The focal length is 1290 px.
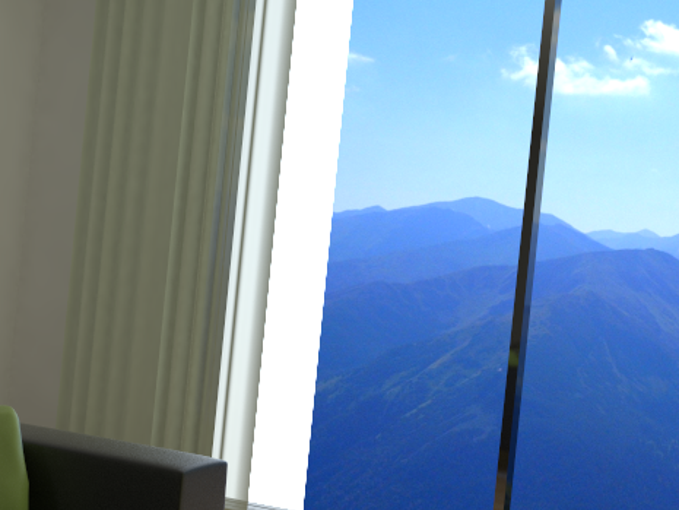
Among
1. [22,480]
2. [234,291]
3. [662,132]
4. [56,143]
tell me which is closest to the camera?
[22,480]

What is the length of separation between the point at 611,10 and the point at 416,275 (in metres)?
2.82

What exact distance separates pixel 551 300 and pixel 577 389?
31.5 inches

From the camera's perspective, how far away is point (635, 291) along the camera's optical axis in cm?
1112

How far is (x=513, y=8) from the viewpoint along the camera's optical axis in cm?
1139

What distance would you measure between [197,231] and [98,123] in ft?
2.29

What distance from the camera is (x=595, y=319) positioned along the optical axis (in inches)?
441

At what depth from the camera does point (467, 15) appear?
37.5ft

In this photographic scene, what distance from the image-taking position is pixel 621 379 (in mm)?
11130

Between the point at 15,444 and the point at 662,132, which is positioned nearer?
the point at 15,444

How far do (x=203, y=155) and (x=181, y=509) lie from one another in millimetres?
2737

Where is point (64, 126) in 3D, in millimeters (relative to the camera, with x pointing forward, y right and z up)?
(6062, -1290, 603)

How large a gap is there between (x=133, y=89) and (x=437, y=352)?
20.1 ft

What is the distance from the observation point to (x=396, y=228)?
449 inches

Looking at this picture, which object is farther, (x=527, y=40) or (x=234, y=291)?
(x=527, y=40)

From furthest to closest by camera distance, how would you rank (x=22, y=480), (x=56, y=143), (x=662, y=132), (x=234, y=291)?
(x=662, y=132) > (x=56, y=143) > (x=234, y=291) > (x=22, y=480)

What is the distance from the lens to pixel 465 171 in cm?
1142

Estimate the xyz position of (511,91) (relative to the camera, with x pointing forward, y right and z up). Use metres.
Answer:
(11.39, 1.51, 1.43)

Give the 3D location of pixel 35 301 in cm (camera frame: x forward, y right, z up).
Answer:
(609, -144, -22)

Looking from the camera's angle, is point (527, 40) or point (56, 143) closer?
point (56, 143)

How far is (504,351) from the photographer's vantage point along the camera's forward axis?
37.3 ft

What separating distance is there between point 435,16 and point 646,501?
14.9ft

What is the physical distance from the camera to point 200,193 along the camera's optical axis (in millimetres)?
5645
